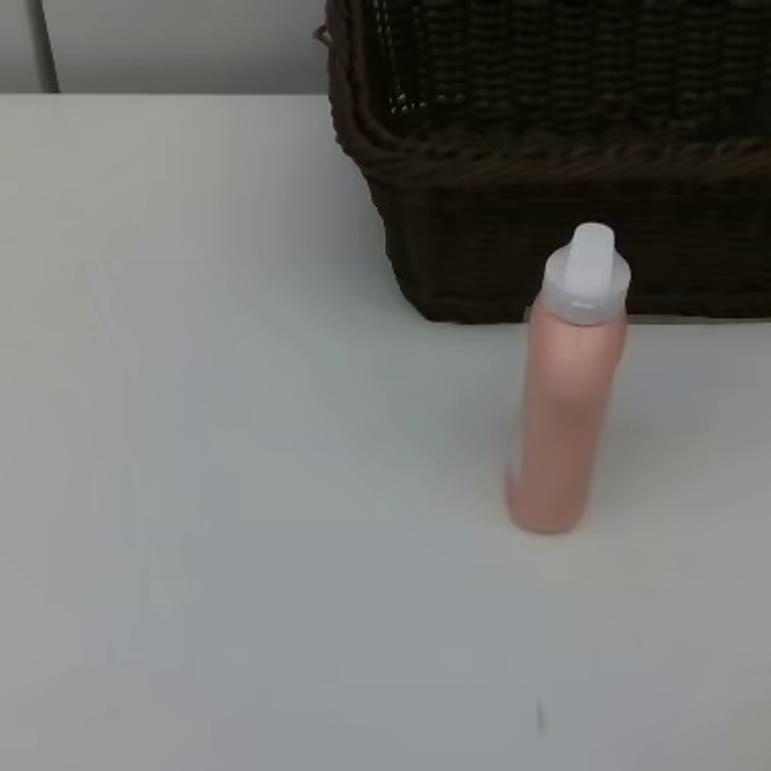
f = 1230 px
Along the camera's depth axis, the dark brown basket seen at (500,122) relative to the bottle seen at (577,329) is farther.
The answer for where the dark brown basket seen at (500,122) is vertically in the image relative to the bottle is up.
